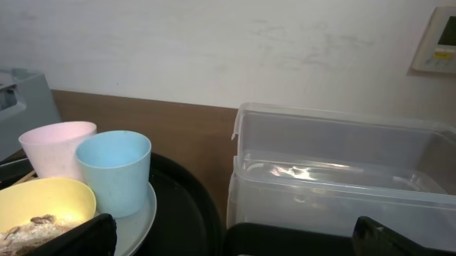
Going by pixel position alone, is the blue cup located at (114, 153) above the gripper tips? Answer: Yes.
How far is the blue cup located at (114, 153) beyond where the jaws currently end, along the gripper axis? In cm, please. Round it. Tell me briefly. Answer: 19 cm more.
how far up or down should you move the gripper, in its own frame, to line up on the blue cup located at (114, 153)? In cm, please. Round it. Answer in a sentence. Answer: Shift 7 cm down.
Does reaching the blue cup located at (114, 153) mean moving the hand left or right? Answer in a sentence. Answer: For the blue cup located at (114, 153), it's left.
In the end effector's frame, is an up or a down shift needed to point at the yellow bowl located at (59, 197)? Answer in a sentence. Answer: Move the gripper down.
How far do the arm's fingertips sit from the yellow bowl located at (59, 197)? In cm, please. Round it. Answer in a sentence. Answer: Distance is 26 cm.
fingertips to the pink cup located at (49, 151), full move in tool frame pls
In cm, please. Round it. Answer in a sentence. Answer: Move the gripper 20 cm to the left, 5 cm down and 16 cm forward.
